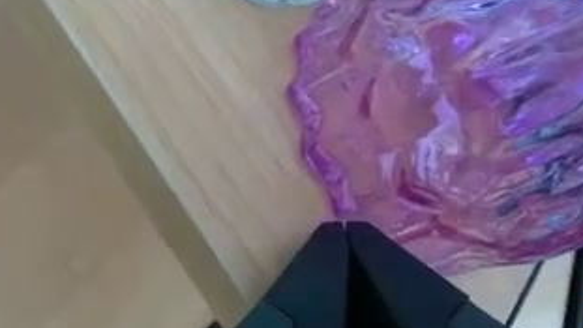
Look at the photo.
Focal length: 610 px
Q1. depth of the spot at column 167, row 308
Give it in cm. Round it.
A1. The camera sees the spot at column 167, row 308 at a depth of 24 cm.

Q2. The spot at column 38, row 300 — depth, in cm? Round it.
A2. The z-distance from the camera to the spot at column 38, row 300 is 21 cm.

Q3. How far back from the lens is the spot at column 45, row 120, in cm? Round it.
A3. The depth of the spot at column 45, row 120 is 23 cm.

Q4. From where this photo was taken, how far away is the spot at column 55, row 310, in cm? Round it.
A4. The distance between the lens and the spot at column 55, row 310 is 21 cm.

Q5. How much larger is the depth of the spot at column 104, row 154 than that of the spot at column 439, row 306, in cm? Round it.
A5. The depth of the spot at column 104, row 154 exceeds that of the spot at column 439, row 306 by 16 cm.

